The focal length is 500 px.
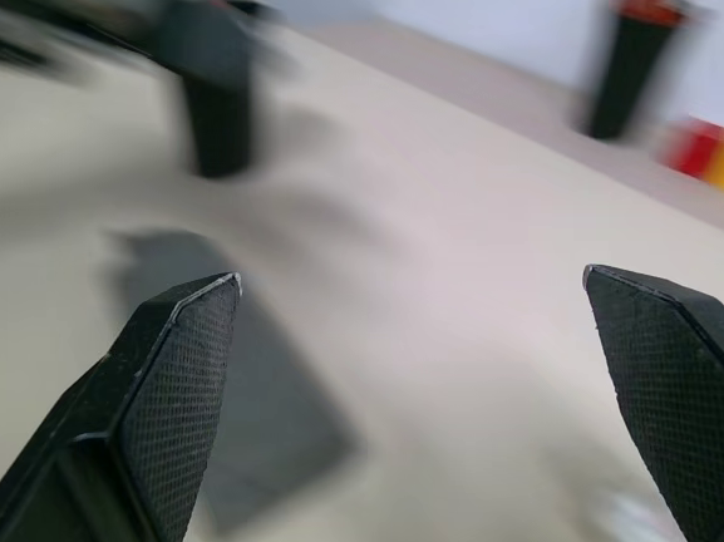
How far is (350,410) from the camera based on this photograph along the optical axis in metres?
0.232

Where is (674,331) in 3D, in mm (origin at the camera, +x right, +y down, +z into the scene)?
(46, 9, 73)

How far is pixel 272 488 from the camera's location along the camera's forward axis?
201 millimetres

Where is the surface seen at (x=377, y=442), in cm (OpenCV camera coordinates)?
(0.7, 7.6, 22.0)

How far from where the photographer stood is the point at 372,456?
0.216 meters

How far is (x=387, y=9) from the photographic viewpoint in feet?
2.675

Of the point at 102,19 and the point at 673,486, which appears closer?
the point at 673,486

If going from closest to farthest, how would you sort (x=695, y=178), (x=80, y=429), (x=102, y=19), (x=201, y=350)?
1. (x=80, y=429)
2. (x=201, y=350)
3. (x=102, y=19)
4. (x=695, y=178)

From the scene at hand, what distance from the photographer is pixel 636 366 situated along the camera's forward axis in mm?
82

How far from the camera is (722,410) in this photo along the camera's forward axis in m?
0.063

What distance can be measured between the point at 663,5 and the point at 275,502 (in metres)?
0.514

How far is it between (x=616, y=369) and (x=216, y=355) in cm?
7.2

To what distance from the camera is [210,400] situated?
0.273 feet

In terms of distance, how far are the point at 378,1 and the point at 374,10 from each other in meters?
0.015

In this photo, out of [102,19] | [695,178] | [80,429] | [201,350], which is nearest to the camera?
[80,429]

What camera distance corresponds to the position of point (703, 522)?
0.066 meters

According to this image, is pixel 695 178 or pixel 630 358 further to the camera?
pixel 695 178

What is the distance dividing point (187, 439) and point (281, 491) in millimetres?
143

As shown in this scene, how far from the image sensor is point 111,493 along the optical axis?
5.9 centimetres

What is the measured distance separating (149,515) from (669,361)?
76 millimetres

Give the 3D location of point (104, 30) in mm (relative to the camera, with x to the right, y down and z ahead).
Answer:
(-99, -92, 187)

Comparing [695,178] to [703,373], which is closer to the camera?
[703,373]
